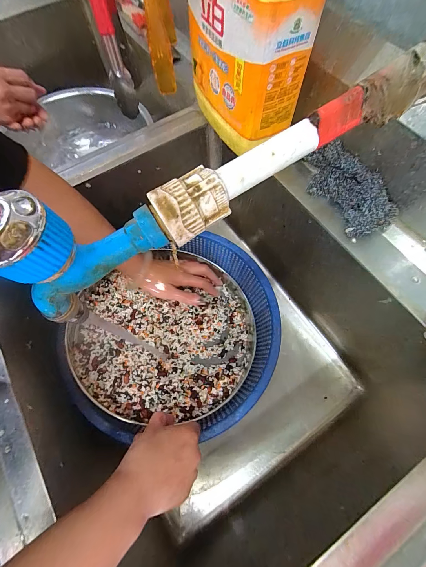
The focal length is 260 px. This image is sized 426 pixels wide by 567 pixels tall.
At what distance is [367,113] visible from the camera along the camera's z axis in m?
0.17

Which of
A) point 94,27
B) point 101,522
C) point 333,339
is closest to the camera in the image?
point 101,522

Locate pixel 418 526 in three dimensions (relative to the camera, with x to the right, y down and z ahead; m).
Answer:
(0.174, 0.206, 0.220)

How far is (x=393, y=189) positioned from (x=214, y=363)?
0.36 meters

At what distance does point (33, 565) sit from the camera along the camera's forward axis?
0.19 metres

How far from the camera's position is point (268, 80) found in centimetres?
27.2

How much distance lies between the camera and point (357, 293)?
35.9cm

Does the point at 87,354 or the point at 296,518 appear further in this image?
the point at 87,354

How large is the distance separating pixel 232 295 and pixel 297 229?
0.622ft

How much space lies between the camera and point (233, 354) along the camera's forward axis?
0.46 meters

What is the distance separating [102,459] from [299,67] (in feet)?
1.67

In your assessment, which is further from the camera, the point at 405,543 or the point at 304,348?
the point at 304,348

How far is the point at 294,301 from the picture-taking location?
0.53 m

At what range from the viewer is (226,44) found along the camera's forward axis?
0.920ft

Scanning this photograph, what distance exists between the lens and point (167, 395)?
381 mm

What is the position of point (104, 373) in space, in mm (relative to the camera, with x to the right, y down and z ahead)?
(-160, 133, 384)

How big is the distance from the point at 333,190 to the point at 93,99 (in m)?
0.70

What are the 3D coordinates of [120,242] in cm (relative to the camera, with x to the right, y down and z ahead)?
(-5.5, -2.4, 15.3)

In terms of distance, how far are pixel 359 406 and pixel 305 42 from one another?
52.3cm

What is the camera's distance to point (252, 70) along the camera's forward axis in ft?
0.89

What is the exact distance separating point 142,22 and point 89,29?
295 millimetres

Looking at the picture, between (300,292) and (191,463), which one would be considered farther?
(300,292)

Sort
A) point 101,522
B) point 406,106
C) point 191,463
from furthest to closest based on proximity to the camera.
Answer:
point 191,463
point 101,522
point 406,106
